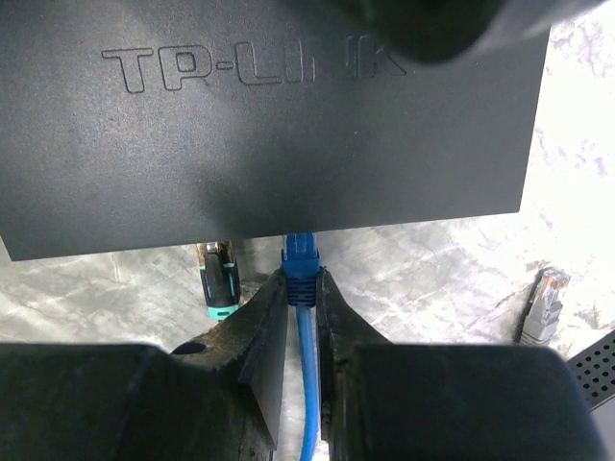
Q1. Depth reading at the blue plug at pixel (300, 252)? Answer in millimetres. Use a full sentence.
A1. From the lens, the blue plug at pixel (300, 252) is about 134 mm away.

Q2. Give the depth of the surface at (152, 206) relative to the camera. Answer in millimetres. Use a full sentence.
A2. The distance between the lens and the surface at (152, 206) is 110 mm.

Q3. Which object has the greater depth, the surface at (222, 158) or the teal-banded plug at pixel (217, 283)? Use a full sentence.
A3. Checking the surface at (222, 158) against the teal-banded plug at pixel (217, 283), the farther from the camera turns out to be the teal-banded plug at pixel (217, 283).

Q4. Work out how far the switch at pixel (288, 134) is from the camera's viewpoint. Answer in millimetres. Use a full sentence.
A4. The camera is separated from the switch at pixel (288, 134) by 106 mm.

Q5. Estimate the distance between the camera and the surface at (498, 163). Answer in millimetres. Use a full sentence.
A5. Along the camera's viewing axis, the surface at (498, 163) is 116 mm out.

